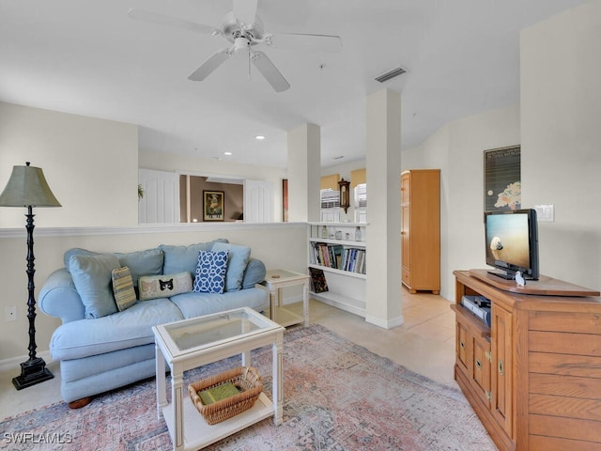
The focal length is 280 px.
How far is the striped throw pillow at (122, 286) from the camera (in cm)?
217.8
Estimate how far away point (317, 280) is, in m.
3.99
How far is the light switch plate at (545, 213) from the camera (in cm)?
194.7
